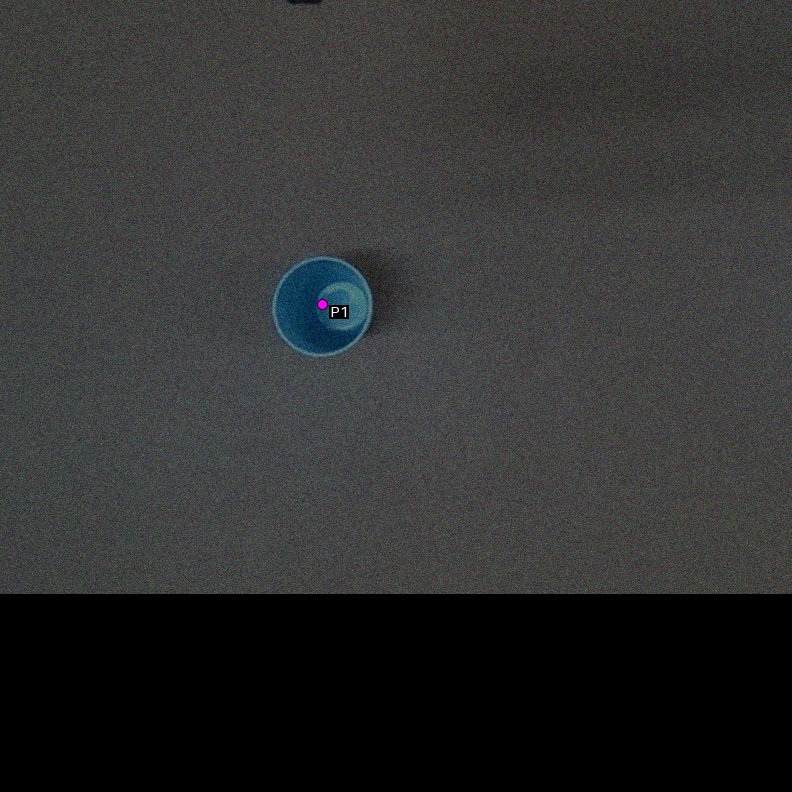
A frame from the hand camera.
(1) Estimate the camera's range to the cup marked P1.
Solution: Approx. 0.633 metres
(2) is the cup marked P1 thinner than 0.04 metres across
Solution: No
